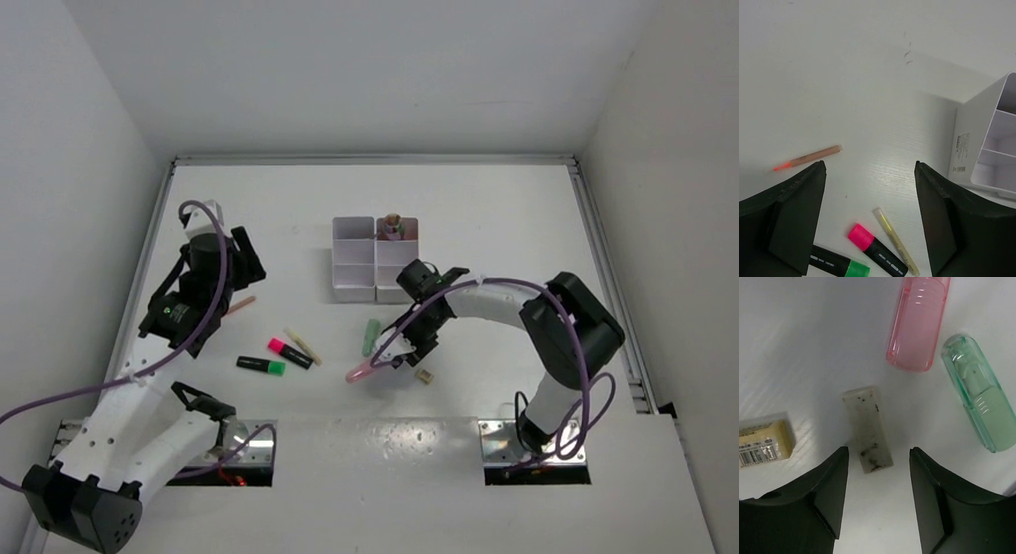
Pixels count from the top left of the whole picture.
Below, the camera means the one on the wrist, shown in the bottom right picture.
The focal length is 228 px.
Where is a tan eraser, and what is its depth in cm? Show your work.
Location: (756, 444)
Edges: (753, 426), (761, 464)
Apparent size = √((761 − 753)² + (464 − 426)²) = 39 px
Real size ≈ 2.3 cm
Distance from the camera = focal length × real size ÷ apparent size = 228 × 2.3 ÷ 39 = 13.4 cm
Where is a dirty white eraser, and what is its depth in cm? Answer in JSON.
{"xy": [866, 430], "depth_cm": 14.3}
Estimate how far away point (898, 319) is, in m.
0.125
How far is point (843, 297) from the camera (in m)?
0.121
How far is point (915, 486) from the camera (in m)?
0.121
